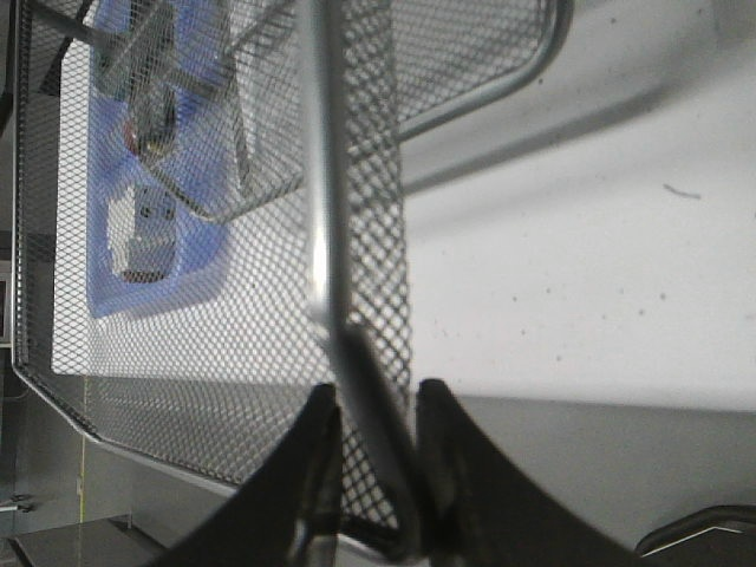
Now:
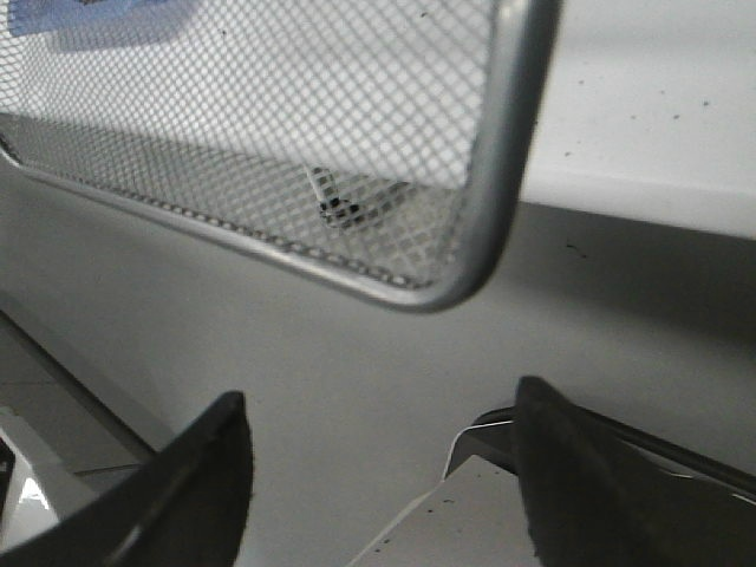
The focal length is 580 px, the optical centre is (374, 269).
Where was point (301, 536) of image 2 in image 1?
out of view
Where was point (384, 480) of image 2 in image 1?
out of view
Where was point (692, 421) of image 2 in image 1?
out of view
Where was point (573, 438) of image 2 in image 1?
on the gripper
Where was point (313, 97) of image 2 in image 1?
hidden
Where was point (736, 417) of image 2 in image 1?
out of view
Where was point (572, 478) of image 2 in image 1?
on the gripper
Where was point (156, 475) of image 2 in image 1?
on the gripper
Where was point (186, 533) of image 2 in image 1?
on the gripper
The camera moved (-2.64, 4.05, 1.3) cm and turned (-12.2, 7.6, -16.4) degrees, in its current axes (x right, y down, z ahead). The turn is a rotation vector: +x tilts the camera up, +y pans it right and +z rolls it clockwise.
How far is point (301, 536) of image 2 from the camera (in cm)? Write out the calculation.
Same point in image 1: out of view, so can't triangulate
Depth by eye ≈ 135.9 cm
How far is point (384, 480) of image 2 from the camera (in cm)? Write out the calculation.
Same point in image 1: out of view, so can't triangulate
Depth by eye ≈ 120.0 cm
